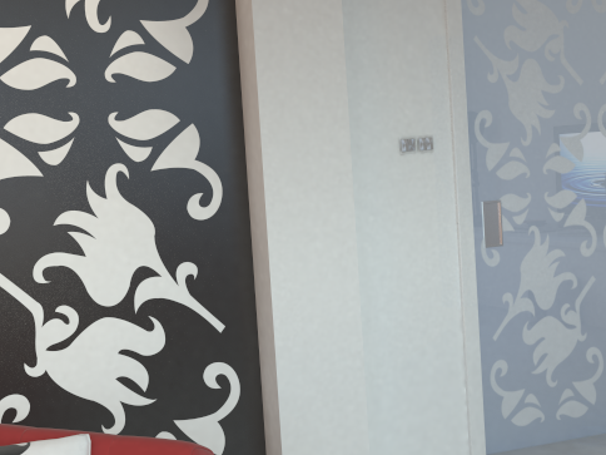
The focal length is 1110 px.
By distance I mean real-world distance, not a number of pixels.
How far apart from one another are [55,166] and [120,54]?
20.8 inches

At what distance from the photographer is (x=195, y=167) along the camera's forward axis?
4647mm

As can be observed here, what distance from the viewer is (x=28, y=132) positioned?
14.4 feet

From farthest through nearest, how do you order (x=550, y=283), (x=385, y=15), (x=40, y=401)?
(x=550, y=283) > (x=385, y=15) > (x=40, y=401)

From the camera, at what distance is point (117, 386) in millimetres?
4558

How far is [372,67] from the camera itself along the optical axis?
16.2 ft

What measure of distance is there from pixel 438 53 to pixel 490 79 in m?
0.35

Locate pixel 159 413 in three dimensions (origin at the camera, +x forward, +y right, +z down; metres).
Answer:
(4.63, -0.60, 0.78)

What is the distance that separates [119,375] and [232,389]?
50cm

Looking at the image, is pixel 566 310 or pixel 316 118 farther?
pixel 566 310

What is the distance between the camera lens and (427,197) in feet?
16.6

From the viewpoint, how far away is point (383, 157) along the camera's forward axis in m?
4.98

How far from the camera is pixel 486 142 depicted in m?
5.28

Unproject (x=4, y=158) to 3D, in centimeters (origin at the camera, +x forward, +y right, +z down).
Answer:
(435, -118, -27)

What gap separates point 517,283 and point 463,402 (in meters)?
0.64

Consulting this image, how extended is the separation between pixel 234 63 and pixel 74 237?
100 cm

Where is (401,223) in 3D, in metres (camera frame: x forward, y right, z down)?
(5.02, 0.44, -0.02)

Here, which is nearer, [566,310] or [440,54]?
[440,54]

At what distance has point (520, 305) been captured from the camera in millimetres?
5383

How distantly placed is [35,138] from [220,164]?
0.78 metres

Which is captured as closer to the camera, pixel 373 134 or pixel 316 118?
pixel 316 118

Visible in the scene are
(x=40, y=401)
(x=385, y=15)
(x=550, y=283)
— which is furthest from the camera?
(x=550, y=283)

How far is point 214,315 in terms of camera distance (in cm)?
470
